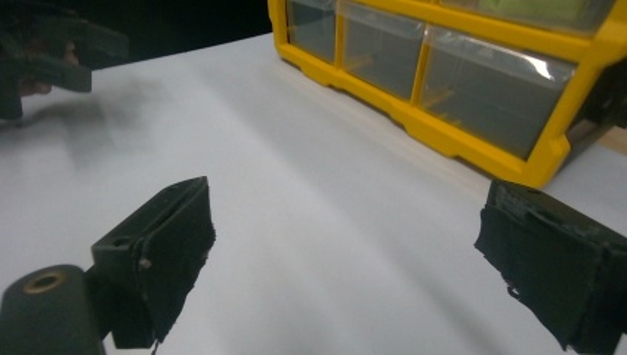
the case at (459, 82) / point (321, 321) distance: 8.7 in.
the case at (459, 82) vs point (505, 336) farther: The case at (459, 82).
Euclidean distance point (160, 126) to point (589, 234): 14.6 in.
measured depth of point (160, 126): 13.9 in.
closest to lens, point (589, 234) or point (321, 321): Point (589, 234).
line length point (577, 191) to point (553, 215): 9.9 in.
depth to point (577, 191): 10.4 in.
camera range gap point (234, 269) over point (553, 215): 5.6 in.
